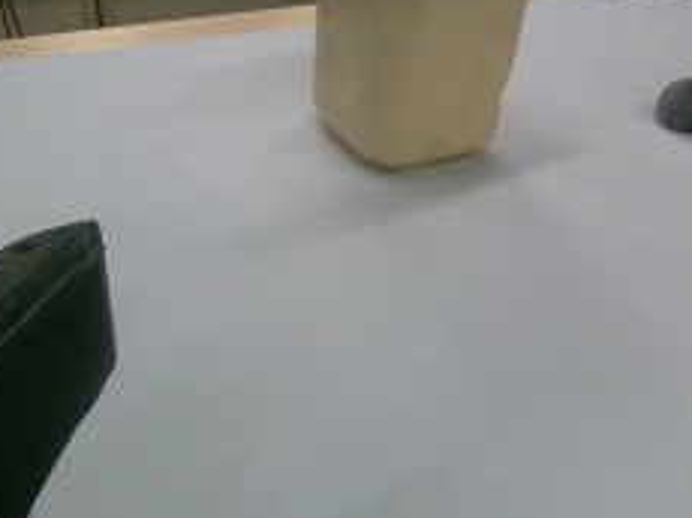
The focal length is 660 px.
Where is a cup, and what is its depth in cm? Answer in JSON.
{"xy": [422, 31], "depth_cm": 27.9}
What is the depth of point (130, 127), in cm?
33.9
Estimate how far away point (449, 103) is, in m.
0.310
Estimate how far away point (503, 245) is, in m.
0.284
